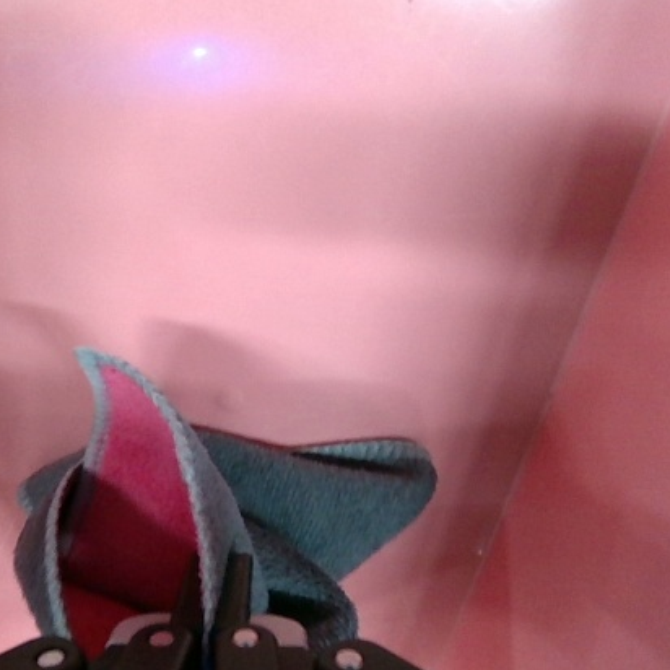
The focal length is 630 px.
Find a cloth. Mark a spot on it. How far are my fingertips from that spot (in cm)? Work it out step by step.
Where the fingertips would meet: pixel (222, 592), depth ~ 16.4 cm
Cloth: pixel (160, 490), depth ~ 17.5 cm
Ahead = object depth - fingertip depth = 17.5 - 16.4 = 1.1 cm
Right of the fingertips ~ -1.8 cm
Down from the fingertips ~ -2.4 cm
Distance = sqrt(ahead**2 + right**2 + down**2) = sqrt(1.1**2 + (-1.8)**2 + (-2.4)**2) = 3.2 cm
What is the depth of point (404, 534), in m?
0.24
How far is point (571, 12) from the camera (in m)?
0.15
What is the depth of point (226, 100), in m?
0.16
